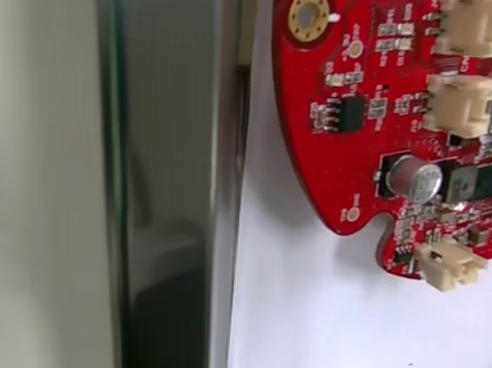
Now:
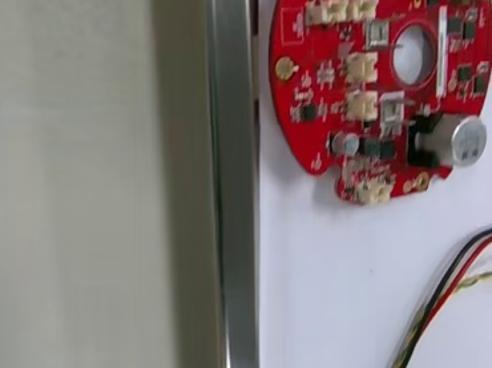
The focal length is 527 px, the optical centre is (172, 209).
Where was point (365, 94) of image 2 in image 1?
moved
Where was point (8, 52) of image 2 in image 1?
out of view
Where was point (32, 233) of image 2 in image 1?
out of view
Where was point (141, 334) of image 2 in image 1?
out of view
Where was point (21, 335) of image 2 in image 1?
out of view
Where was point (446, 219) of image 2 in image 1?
out of view
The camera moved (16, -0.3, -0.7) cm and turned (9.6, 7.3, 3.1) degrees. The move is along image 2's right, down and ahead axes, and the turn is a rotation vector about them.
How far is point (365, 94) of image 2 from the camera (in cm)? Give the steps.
Same point in image 1: it moved, so can't triangulate
Depth ~ 15.1 cm
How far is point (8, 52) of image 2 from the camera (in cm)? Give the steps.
Same point in image 1: out of view, so can't triangulate
Depth ~ 14.2 cm
